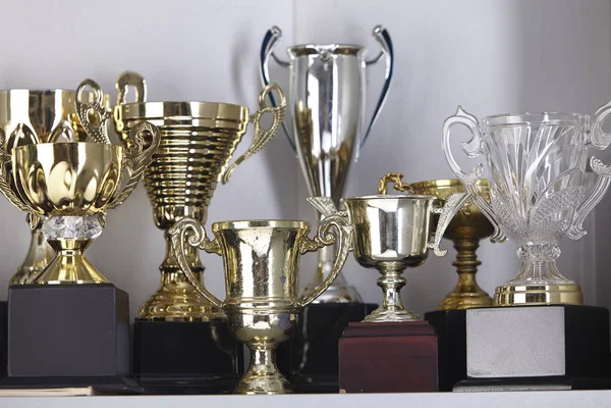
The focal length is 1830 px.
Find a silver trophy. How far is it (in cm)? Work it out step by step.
Pixel: (329, 123)
Opposite edges: (327, 46), (331, 301)
Apparent size = sqrt((331 - 327)^2 + (301 - 46)^2) = 255 px
Real size ≈ 27.6 cm
Distance = focal length * real size / apparent size = 1830 * 27.6 / 255 = 198.1 cm
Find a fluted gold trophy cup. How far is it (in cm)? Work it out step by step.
Pixel: (172, 203)
Opposite edges: (184, 390), (193, 102)
Apparent size = sqrt((193 - 184)^2 + (390 - 102)^2) = 288 px
Real size ≈ 29.8 cm
Distance = focal length * real size / apparent size = 1830 * 29.8 / 288 = 189.4 cm
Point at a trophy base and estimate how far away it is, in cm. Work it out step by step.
Pixel: (538, 344)
Opposite edges: (466, 345), (608, 343)
Apparent size = sqrt((608 - 466)^2 + (345 - 343)^2) = 142 px
Real size ≈ 13.3 cm
Distance = focal length * real size / apparent size = 1830 * 13.3 / 142 = 171.4 cm
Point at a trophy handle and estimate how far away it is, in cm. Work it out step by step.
Pixel: (477, 170)
Opposite edges: (456, 109), (494, 241)
Apparent size = sqrt((494 - 456)^2 + (241 - 109)^2) = 137 px
Real size ≈ 13.3 cm
Distance = focal length * real size / apparent size = 1830 * 13.3 / 137 = 177.7 cm
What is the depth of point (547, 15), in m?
2.024
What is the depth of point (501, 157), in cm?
175.9
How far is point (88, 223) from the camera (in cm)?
180.0
